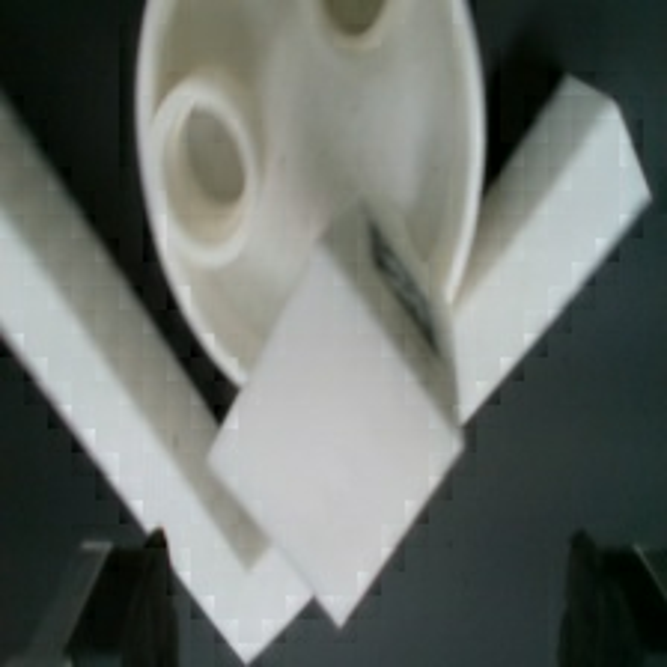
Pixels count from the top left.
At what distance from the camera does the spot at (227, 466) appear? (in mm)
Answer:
92 mm or so.
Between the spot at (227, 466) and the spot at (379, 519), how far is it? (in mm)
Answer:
Approximately 31 mm.
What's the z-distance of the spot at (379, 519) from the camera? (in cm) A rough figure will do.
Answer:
10 cm, roughly.
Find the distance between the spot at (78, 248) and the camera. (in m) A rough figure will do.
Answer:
The depth is 0.17 m.
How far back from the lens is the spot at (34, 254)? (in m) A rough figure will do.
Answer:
Close to 0.15 m.
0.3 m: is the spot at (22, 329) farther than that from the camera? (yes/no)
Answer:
No
